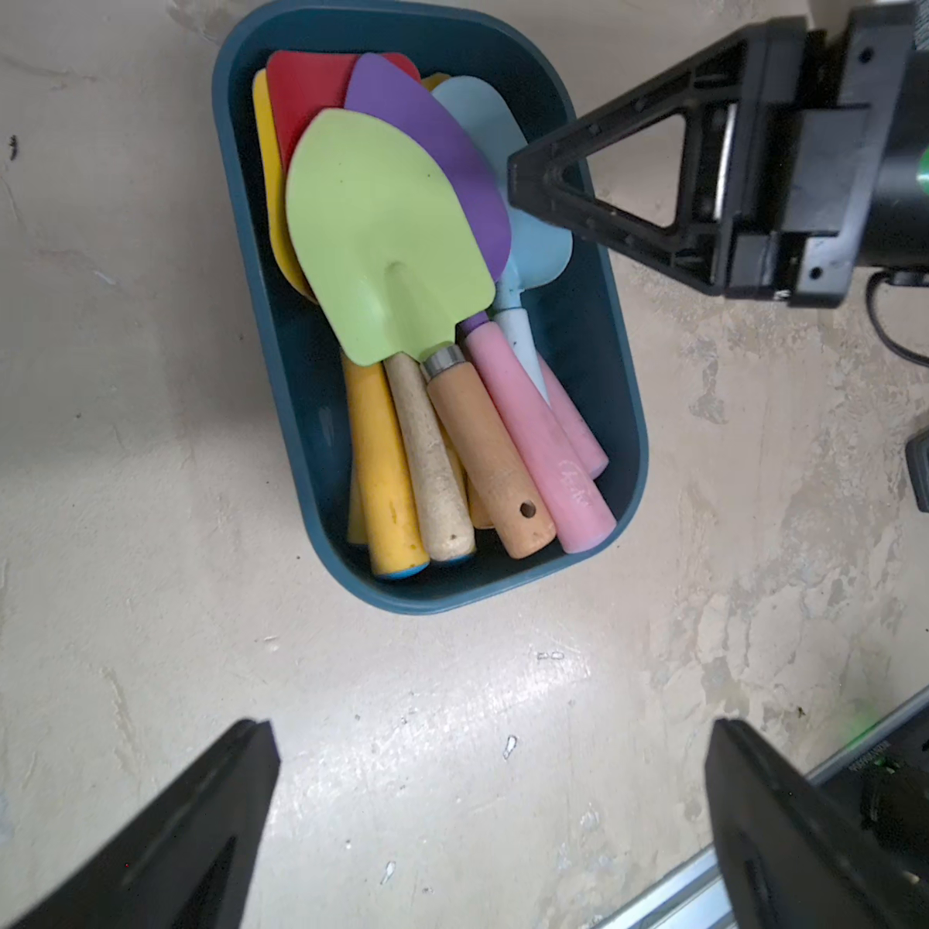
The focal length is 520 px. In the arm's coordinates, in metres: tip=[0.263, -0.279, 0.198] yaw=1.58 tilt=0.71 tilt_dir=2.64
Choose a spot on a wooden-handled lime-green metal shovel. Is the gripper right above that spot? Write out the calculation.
Wooden-handled lime-green metal shovel: pixel (385, 234)
Where the gripper would land: (356, 608)
Offset right in the image ≈ -0.001 m
Offset up in the image ≈ 0.152 m
Image right, in the arm's axes = (cos(yaw), sin(yaw)) = (cos(1.58), sin(1.58)) = (-0.009, 1.000)
Image up, in the arm's axes = (-sin(yaw), cos(yaw)) = (-1.000, -0.009)
Move = offset right × image right + offset up × image up = -0.001 × (-0.009, 1.000) + 0.152 × (-1.000, -0.009) = (-0.152, -0.002) m
Goal = tip + move = (0.263, -0.279) + (-0.152, -0.002) = (0.111, -0.281) m
Distance to move = √((-0.152)² + (-0.002)²) = 0.152 m
Lined up (within 0.02 m)? 0.152 ≥ 0.02, so no
